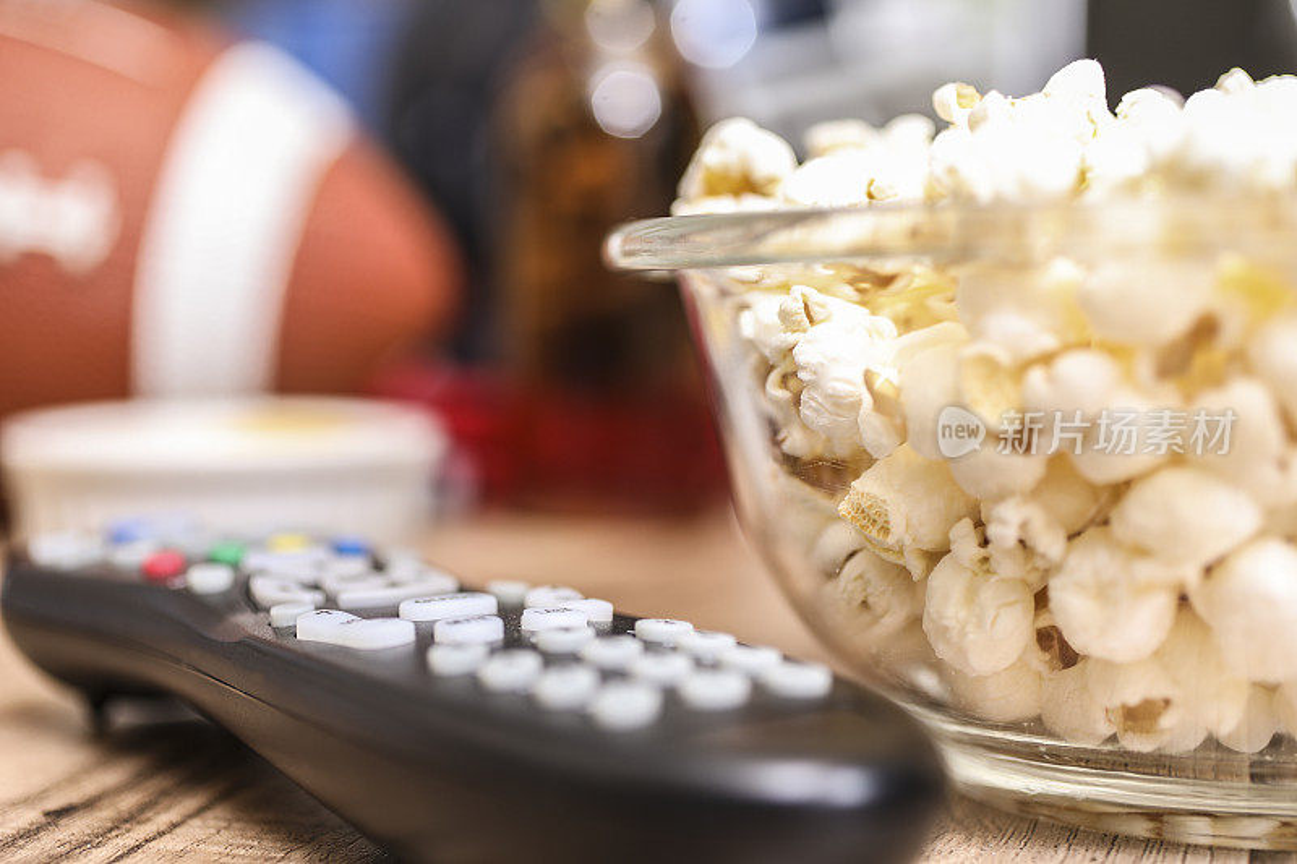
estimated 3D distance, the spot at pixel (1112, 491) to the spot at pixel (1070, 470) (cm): 0.7
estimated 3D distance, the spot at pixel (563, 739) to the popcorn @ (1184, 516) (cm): 9.8
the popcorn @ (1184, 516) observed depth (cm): 29.1
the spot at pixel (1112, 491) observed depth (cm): 30.0
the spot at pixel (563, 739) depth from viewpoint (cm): 27.9
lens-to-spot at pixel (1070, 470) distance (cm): 30.1
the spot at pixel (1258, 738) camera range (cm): 30.3
